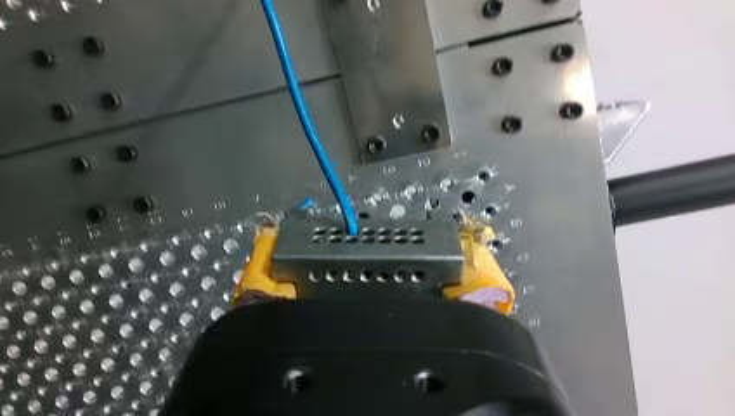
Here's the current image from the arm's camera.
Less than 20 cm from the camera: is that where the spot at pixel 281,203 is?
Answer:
no
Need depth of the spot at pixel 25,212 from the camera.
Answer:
approx. 31.8 cm
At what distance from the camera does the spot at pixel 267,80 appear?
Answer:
approx. 29.3 cm
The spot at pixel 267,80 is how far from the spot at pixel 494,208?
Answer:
approx. 15.0 cm
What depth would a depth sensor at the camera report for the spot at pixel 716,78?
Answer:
approx. 30.1 cm
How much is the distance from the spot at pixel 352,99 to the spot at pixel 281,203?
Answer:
approx. 7.2 cm
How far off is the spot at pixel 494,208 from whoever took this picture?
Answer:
approx. 30.7 cm
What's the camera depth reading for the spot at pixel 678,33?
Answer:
approx. 29.5 cm
